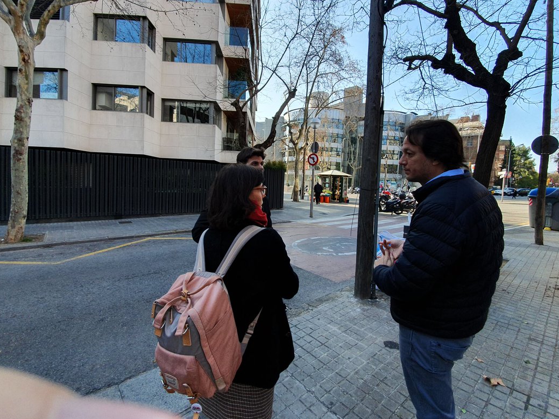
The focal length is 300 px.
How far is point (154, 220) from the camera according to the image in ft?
39.2

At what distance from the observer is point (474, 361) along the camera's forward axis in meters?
2.95

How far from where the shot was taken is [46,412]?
2.29 ft

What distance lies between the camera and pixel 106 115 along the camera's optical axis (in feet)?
46.6

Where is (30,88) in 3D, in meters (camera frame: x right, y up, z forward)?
(-6.24, 3.05, 7.46)

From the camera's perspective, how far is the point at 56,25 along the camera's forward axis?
12281mm

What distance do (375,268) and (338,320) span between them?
2.21 metres

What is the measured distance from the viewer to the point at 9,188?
9878 millimetres

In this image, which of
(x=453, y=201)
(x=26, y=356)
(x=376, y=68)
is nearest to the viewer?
(x=453, y=201)

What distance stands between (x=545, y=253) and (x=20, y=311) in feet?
37.4

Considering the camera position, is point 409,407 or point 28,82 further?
point 28,82

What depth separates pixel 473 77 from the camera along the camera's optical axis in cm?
528

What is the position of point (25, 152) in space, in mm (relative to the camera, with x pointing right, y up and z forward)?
(-6462, 1466, 7637)

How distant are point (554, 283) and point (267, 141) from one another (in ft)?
35.9

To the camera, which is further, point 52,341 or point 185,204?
point 185,204

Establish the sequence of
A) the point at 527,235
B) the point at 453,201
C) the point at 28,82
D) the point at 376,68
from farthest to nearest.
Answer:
the point at 527,235
the point at 28,82
the point at 376,68
the point at 453,201

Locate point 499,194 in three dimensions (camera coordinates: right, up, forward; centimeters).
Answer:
(3636, 256, 4859)

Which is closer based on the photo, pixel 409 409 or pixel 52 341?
pixel 409 409

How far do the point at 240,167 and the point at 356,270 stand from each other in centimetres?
333

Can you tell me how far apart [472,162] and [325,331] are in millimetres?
33410

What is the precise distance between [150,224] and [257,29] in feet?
45.6

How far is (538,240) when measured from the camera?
9.24m

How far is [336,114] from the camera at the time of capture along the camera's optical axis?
58.1 metres
